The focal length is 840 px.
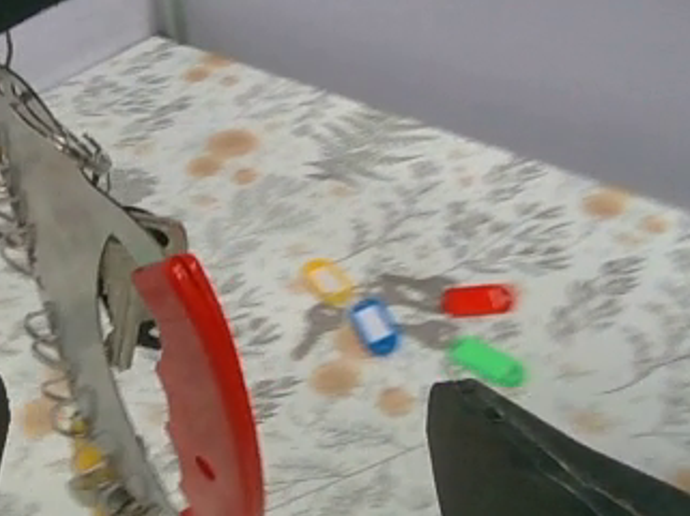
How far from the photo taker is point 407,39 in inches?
30.70

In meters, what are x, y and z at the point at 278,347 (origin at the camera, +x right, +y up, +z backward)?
(-0.043, -0.057, -0.530)

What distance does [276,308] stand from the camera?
1.832 feet

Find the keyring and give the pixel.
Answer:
(198, 413)

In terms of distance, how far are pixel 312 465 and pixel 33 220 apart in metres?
0.323

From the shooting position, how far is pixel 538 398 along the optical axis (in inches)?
19.61

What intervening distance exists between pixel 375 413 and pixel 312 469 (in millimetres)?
53

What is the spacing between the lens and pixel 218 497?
0.150 m

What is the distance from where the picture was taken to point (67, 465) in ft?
1.490

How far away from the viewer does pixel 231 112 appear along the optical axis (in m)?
0.771

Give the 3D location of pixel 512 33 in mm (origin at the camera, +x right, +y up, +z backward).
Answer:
(135, 183, -715)

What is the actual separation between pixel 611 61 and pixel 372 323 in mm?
301

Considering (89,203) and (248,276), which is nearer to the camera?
(89,203)

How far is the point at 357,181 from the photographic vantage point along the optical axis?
676 millimetres

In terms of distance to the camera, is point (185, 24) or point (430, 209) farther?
point (185, 24)

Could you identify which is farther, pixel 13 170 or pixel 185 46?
pixel 185 46

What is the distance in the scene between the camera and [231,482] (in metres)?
0.143

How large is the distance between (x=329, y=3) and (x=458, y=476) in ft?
2.388
